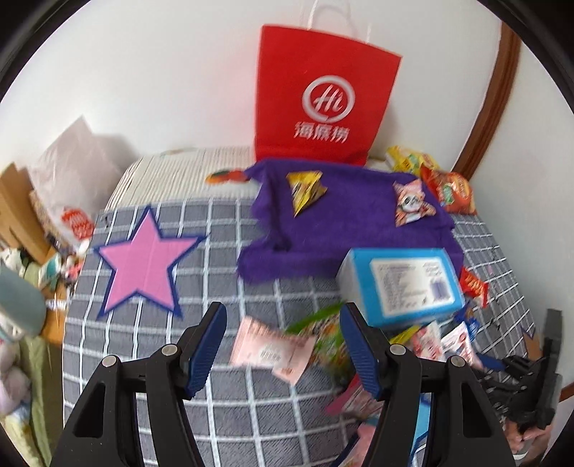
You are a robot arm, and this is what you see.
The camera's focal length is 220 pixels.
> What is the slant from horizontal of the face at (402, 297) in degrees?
5
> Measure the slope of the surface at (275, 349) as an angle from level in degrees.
9
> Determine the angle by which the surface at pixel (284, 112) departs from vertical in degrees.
4
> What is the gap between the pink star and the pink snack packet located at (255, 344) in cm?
7.3
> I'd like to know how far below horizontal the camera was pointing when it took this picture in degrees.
49
